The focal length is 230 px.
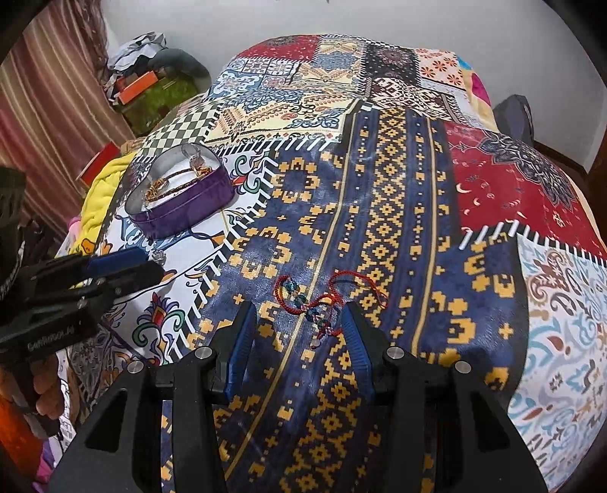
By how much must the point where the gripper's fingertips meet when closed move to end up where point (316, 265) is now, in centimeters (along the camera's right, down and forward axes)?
(1.2, -2.7, 1.8)

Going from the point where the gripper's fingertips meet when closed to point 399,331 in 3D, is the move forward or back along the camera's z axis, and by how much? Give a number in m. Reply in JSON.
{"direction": "back", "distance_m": 0.034}

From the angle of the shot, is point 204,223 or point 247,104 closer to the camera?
point 204,223

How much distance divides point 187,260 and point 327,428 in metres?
0.146

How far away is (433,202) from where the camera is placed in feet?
0.461

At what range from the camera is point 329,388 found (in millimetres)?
103

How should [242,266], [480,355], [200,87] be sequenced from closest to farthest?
[480,355]
[242,266]
[200,87]

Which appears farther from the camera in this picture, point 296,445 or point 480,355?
point 296,445

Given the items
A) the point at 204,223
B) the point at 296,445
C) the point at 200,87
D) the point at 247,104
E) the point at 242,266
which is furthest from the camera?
the point at 200,87

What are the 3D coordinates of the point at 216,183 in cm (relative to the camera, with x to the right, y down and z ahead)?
(-6.5, -5.5, 17.8)

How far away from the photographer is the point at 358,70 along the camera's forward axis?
0.429 meters

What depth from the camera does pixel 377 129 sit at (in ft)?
0.580

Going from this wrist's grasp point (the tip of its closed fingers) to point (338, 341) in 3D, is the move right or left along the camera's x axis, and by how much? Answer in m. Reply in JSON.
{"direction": "right", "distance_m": 0.022}

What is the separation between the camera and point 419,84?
393mm

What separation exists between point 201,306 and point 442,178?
199 mm

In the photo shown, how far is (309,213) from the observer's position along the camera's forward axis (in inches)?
6.93

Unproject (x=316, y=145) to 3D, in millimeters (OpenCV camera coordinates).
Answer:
(17, -89, 183)

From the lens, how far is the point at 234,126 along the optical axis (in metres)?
0.231

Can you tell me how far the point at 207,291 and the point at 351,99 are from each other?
9.90 inches

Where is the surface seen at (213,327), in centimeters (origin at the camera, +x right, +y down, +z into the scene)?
(-5.1, 4.7, 13.4)

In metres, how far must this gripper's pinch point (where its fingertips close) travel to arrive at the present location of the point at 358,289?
0.039

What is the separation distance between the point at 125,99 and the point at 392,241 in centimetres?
174.4

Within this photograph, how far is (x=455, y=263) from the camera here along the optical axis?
9.9 centimetres

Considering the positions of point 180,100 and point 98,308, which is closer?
point 98,308

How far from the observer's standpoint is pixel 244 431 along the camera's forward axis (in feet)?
0.300

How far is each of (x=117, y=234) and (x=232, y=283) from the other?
166mm

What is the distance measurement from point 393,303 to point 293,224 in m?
0.090
